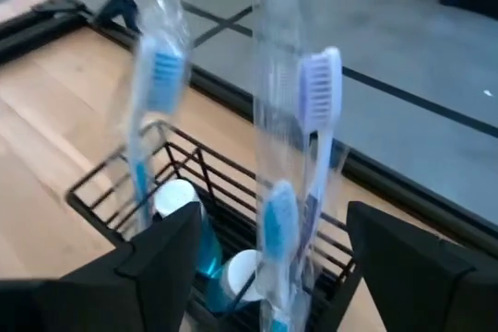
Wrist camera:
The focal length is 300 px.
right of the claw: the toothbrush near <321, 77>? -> yes
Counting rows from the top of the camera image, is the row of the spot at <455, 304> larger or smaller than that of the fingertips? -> larger
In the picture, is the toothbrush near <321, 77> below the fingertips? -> no
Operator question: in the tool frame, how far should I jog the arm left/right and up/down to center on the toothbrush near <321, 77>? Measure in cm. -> 1.7 right and 4.6 up
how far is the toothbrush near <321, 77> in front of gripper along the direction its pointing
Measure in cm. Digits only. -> 2.2
